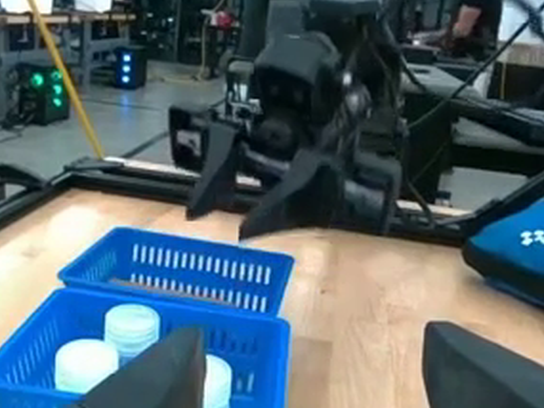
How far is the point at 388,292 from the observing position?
59.1 cm

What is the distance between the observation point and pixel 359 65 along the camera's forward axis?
18.77 inches

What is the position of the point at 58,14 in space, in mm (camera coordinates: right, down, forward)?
(-1665, -1474, 4833)

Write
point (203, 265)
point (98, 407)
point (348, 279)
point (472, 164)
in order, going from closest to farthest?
point (98, 407)
point (203, 265)
point (348, 279)
point (472, 164)

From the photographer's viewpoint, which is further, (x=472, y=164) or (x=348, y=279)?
(x=472, y=164)

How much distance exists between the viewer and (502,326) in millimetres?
550

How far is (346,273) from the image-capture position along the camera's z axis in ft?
2.05

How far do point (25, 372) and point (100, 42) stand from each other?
5236mm

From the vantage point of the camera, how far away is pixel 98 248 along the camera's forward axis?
0.47 metres

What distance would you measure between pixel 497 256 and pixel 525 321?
73 millimetres

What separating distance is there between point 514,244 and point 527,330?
9.4 cm

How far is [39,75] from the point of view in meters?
4.69

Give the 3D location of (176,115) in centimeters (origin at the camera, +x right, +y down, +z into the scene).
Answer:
(-7.3, -6.7, 47.4)

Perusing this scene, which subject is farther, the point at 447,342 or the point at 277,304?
the point at 277,304

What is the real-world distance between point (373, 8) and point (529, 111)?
0.88 meters

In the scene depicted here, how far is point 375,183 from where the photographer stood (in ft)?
1.41

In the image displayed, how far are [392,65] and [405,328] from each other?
0.726 ft

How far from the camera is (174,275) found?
50.9 cm

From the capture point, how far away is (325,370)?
1.465 ft

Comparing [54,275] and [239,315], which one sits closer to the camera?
[239,315]

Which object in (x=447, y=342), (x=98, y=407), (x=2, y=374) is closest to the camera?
(x=98, y=407)

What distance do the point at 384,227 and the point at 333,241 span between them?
27.5 centimetres

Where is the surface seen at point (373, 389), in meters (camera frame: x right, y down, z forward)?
(0.071, 0.132, 0.432)
